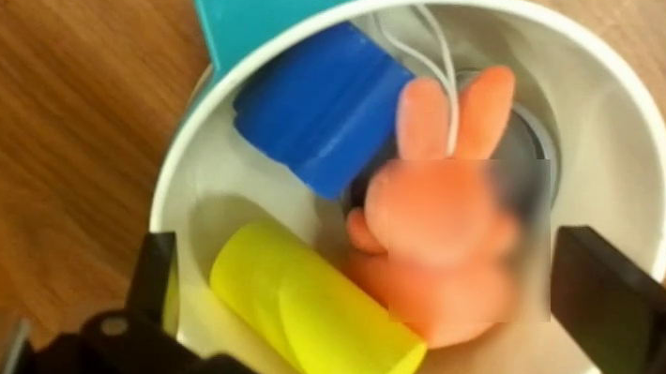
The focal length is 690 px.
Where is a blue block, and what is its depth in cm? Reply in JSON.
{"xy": [316, 104], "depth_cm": 17.0}
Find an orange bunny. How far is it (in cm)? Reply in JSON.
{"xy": [433, 233], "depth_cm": 18.2}
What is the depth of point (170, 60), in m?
0.211
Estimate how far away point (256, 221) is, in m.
0.208
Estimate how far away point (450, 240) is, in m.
0.182
